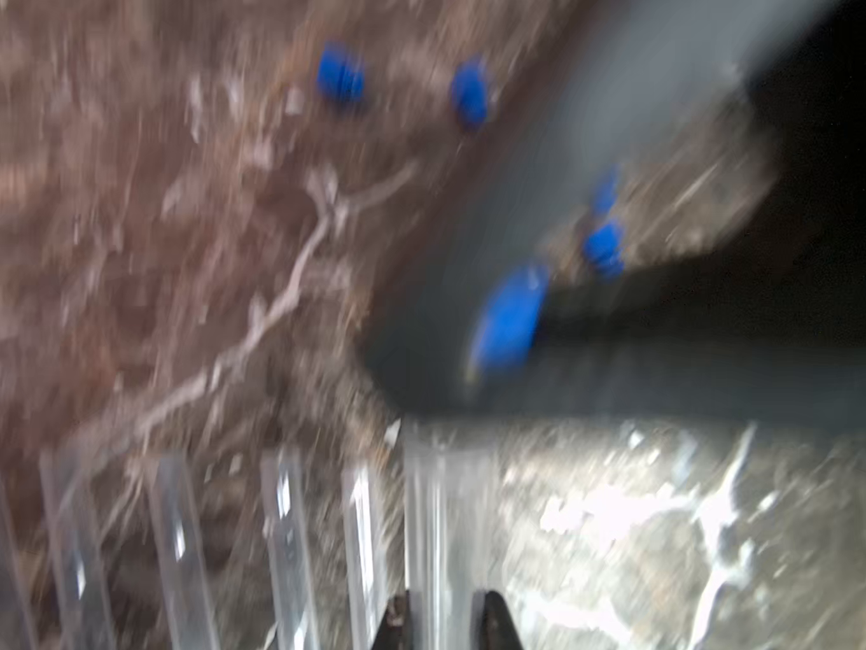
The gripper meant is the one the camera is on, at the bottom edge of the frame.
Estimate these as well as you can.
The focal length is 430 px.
> Please give the horizontal and the vertical move that line up the jaws with the blue stopper seen at (342, 81). No need to be exact. Use a full sentence.
Depth aside, aligning with the blue stopper seen at (342, 81) needs a move of 5 centimetres to the left and 11 centimetres up.
> how far forward must the claw go to be level with the blue stopper seen at (342, 81)
No need to be exact. Use a full sentence.
The forward distance from the fingertips along the tool axis to the blue stopper seen at (342, 81) is 19 centimetres.
